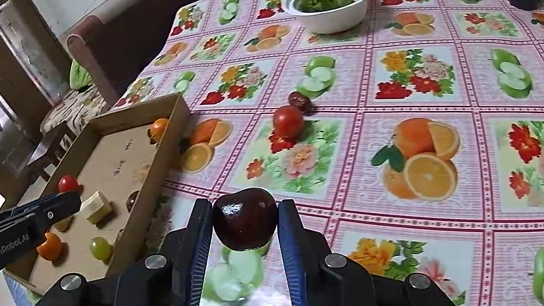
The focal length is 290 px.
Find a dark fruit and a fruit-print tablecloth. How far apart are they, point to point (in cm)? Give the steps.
Dark fruit: pixel (300, 101), depth ≈ 29.9 cm
Fruit-print tablecloth: pixel (444, 74), depth ≈ 25.3 cm
Gap in the image plane ≈ 16.3 cm
Depth gap = 29.9 - 25.3 = 4.6 cm
Straight-line distance = √(gap in the image plane² + depth gap²) = √(16.3² + 4.6²) = 16.9 cm
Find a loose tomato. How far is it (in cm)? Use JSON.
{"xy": [287, 122], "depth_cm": 27.6}
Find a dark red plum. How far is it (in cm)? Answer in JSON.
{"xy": [245, 219], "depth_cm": 11.6}
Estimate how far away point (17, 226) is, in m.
0.12
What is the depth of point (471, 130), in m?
0.20
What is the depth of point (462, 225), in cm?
15.0
